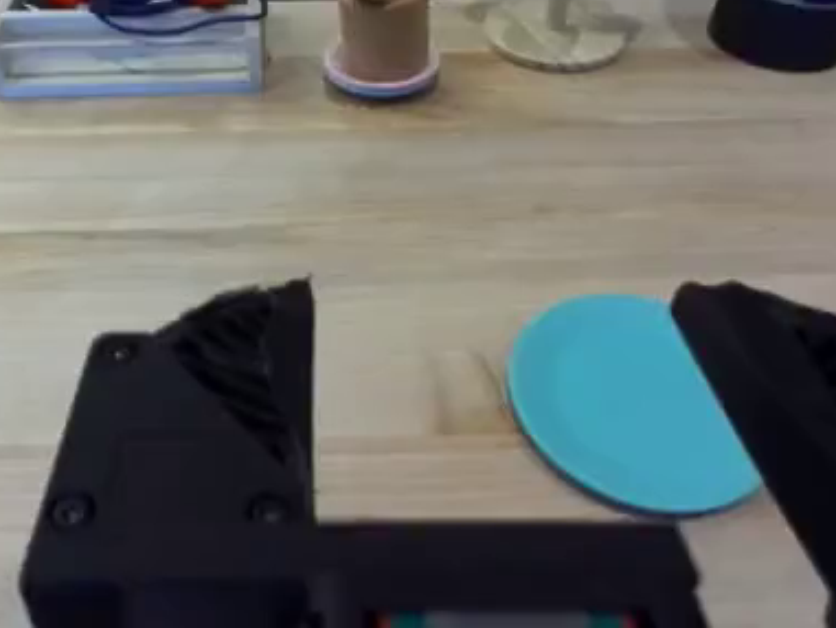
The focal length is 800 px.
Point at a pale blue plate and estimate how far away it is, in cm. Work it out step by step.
Location: (619, 418)
Edge pixels: (560, 303), (673, 514)
Span in pixels = sqrt((673 - 560)**2 + (514 - 303)**2) = 239 px
Physical span ~ 10.9 cm
Depth = focal length * physical span / span in pixels = 800 * 10.9 / 239 = 36.5 cm
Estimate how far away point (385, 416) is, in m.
0.356
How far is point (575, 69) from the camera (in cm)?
55.7
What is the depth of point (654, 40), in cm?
58.9
